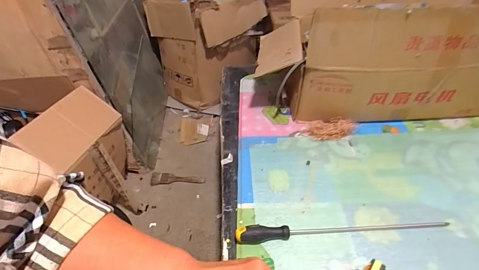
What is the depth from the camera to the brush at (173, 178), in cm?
99.6
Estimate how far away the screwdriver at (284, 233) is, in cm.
50.4
